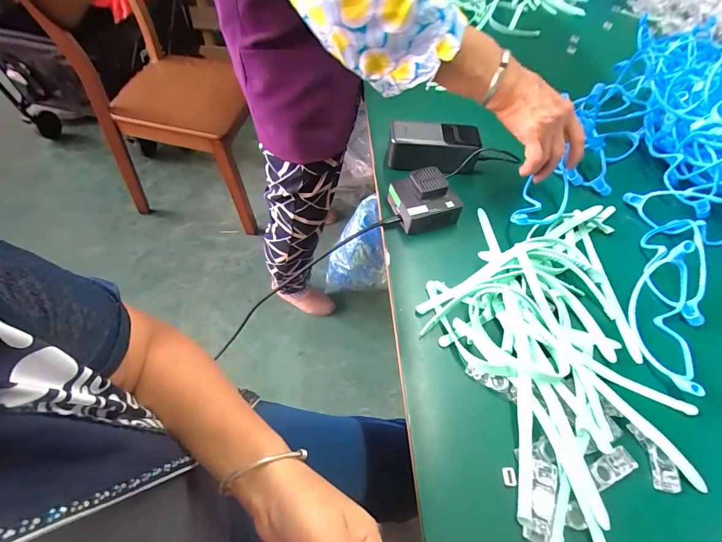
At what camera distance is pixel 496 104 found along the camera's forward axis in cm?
43.5

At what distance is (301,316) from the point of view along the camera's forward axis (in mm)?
1182

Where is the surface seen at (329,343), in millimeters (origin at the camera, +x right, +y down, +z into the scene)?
(-101, 234, 1143)

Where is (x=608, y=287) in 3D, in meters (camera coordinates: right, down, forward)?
(0.304, 0.020, 0.433)

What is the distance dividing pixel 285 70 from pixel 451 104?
276 mm

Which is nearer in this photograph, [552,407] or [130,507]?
[130,507]

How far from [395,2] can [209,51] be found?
2029 millimetres

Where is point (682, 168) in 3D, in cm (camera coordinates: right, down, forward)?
(49.1, -15.6, 53.8)

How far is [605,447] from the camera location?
0.327 meters

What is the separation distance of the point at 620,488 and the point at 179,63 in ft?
5.303

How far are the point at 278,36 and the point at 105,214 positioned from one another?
1.303 meters

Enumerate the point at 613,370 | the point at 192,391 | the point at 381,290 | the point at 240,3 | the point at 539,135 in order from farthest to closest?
1. the point at 381,290
2. the point at 240,3
3. the point at 539,135
4. the point at 613,370
5. the point at 192,391

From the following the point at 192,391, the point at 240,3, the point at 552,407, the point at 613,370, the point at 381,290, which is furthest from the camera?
the point at 381,290

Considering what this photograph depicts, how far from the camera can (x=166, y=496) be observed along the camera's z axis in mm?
280

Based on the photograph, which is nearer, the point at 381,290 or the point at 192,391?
the point at 192,391

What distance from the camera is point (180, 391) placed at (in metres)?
0.303

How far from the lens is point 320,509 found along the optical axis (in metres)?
0.237

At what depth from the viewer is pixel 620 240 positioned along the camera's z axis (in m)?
0.482

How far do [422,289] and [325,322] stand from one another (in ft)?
2.626

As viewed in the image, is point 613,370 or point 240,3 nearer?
point 613,370

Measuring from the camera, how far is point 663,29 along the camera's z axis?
87.7cm

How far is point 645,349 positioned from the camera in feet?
1.306

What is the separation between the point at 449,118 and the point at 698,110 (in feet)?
1.221
